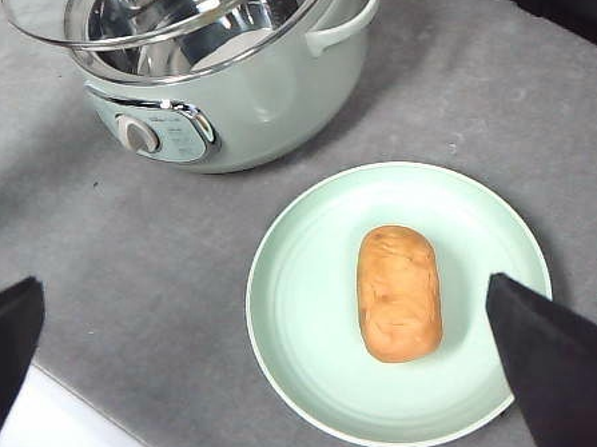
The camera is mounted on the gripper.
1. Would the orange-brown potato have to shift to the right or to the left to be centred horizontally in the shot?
Left.
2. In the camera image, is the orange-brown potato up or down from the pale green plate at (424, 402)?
Up.
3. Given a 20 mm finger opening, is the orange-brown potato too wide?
Yep.
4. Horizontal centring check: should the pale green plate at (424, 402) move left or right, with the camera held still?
Left.
